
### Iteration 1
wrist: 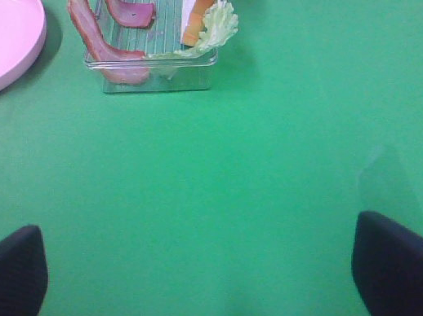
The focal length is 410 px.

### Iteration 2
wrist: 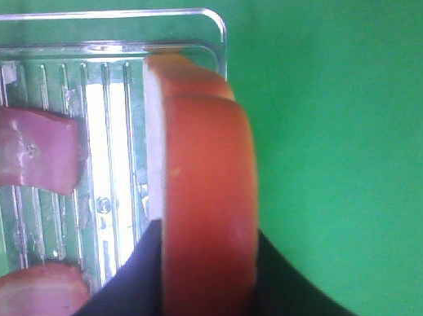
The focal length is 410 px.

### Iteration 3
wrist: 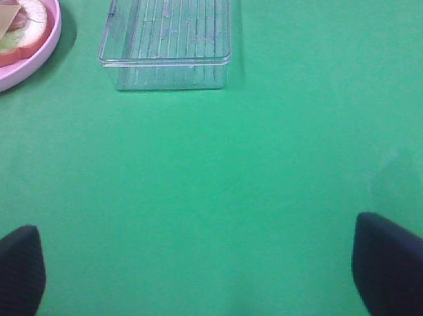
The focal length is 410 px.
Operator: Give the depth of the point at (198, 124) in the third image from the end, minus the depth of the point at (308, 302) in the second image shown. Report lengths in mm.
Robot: 333 millimeters
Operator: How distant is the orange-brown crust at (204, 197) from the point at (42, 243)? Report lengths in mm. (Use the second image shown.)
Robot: 187 millimeters
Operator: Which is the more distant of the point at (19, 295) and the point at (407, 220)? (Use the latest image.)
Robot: the point at (407, 220)
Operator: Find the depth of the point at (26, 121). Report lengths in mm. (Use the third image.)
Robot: 416 millimeters
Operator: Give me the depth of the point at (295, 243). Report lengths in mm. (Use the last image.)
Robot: 342 millimeters
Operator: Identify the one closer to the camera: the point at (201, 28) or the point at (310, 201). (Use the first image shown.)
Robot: the point at (310, 201)
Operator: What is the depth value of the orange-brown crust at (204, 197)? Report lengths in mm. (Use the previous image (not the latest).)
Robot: 74 millimeters
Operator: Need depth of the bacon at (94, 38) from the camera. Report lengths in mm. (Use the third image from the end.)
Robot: 410 millimeters
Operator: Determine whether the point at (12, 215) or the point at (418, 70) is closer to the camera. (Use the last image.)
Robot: the point at (12, 215)
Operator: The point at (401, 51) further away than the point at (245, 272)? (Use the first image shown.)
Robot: yes
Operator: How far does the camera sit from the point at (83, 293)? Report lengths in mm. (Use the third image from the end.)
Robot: 323 millimeters
